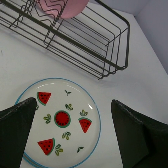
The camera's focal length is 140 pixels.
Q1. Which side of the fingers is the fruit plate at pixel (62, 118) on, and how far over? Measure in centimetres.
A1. 3.3 centimeters to the left

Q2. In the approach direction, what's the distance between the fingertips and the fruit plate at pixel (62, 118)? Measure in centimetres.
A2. 7.1 centimeters

